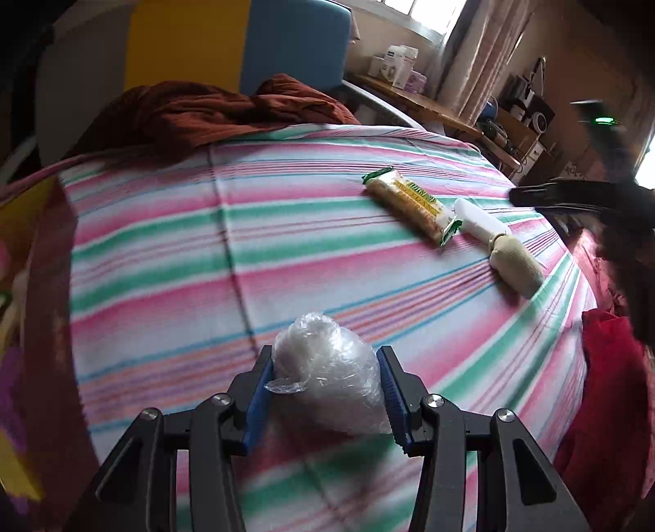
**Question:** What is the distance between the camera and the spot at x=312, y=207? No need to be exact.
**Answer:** about 21 cm

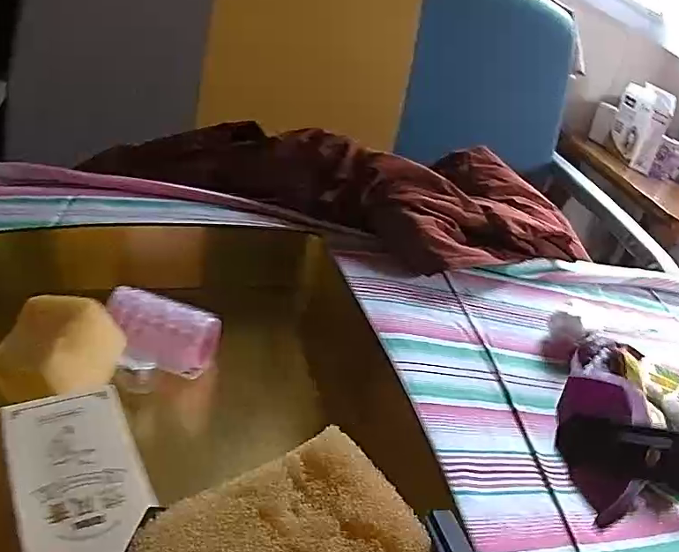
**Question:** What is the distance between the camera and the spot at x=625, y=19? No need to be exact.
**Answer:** about 134 cm

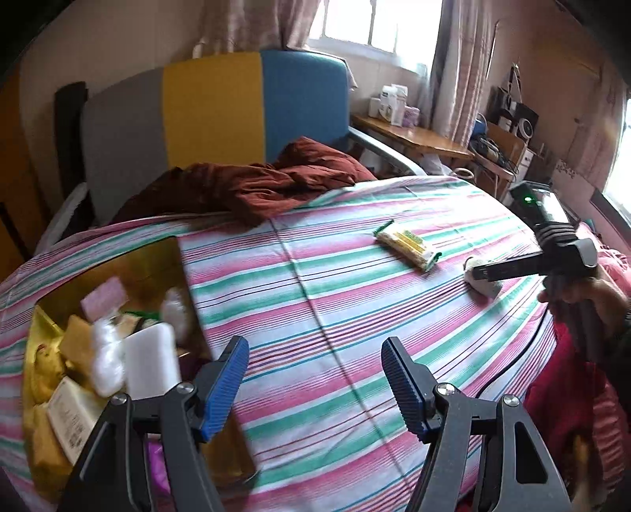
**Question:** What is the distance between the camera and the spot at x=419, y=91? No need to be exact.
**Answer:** about 115 cm

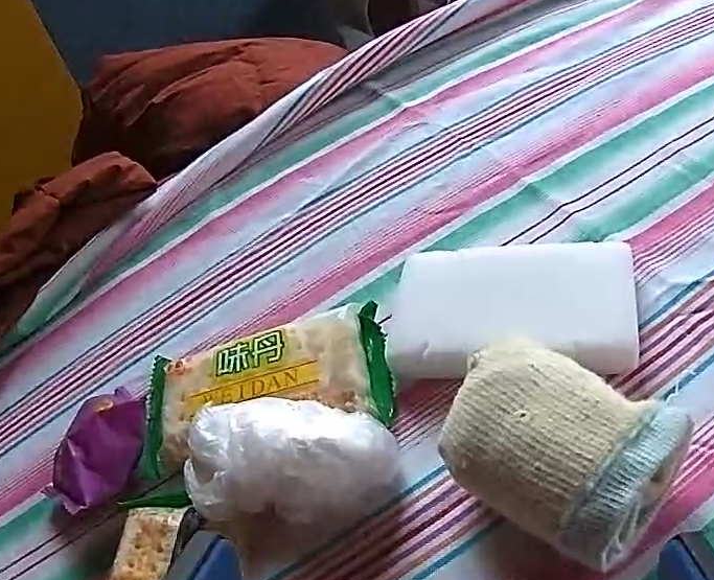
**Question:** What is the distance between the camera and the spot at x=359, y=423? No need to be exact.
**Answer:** about 21 cm

